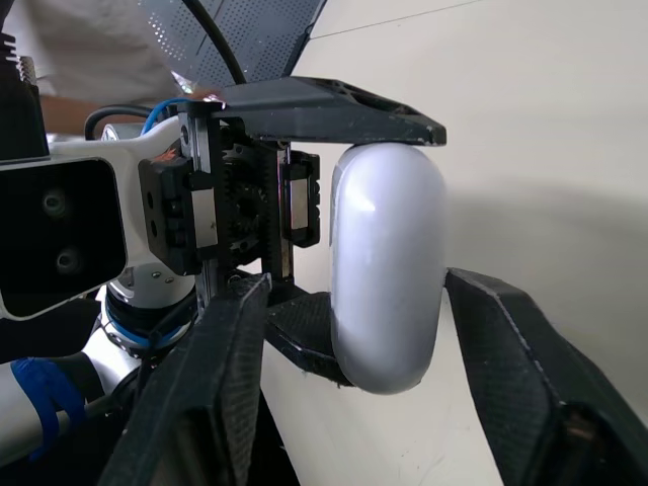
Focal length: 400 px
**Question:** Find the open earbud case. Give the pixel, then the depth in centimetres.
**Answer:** no open earbud case visible

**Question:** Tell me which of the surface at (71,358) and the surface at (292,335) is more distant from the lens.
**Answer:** the surface at (71,358)

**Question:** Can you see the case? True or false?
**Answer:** true

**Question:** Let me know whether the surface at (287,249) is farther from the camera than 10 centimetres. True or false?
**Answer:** true

